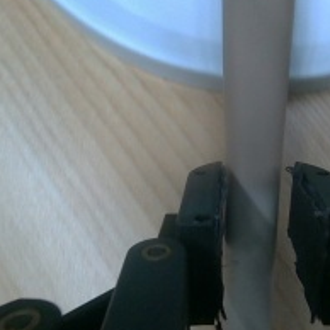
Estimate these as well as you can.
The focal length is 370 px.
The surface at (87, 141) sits 13.4 cm from the camera.
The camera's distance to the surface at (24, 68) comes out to 14.1 cm.
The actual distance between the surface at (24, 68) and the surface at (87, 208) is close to 5.5 cm.
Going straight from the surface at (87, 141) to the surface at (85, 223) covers 2.8 cm.
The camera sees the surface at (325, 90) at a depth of 12.8 cm.
